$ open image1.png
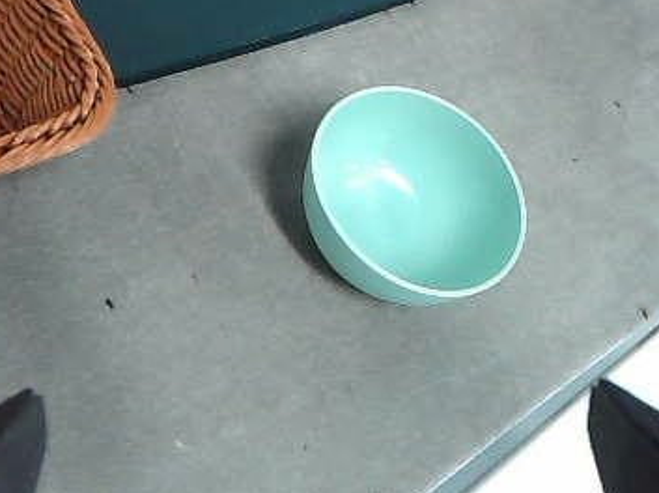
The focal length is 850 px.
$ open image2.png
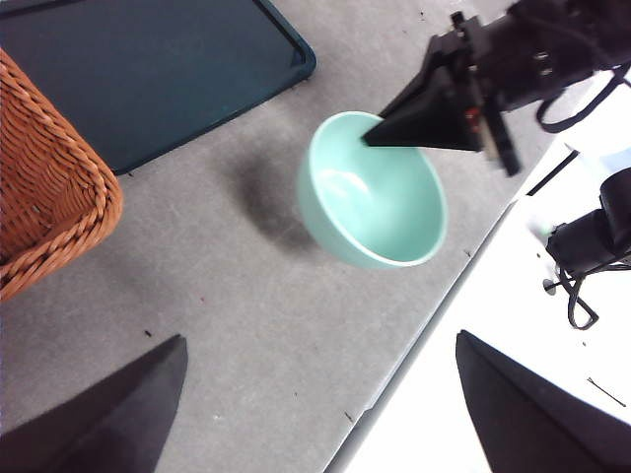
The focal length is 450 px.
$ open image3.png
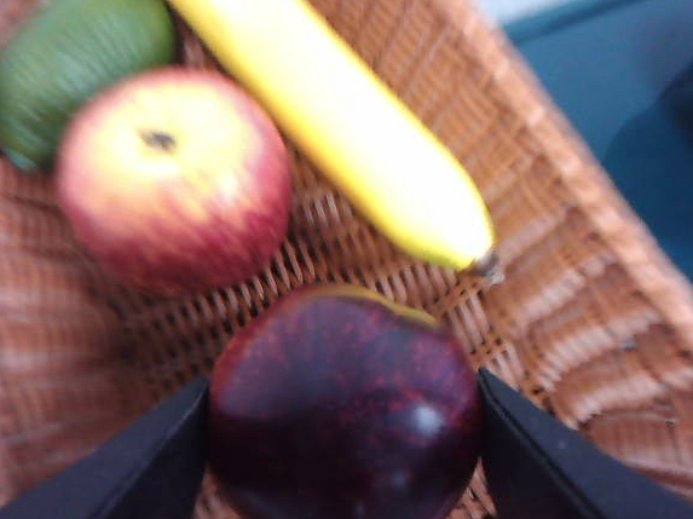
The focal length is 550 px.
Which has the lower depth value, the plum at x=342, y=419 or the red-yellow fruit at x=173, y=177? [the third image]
The plum.
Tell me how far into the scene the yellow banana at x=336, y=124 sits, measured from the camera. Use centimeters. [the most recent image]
19.2 centimeters.
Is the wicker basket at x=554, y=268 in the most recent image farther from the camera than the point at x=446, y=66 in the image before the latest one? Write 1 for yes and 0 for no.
0
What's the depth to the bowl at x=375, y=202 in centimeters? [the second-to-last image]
38.2 centimeters.
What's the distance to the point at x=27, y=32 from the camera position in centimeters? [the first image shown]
38.5 centimeters.
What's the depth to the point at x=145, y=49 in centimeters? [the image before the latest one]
39.0 centimeters.
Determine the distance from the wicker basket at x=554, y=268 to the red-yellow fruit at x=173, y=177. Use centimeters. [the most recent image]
12.2 centimeters.
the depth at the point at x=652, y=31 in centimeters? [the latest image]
27.1 centimeters.
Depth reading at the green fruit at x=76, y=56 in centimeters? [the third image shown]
18.7 centimeters.
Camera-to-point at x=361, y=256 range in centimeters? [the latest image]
21.8 centimeters.
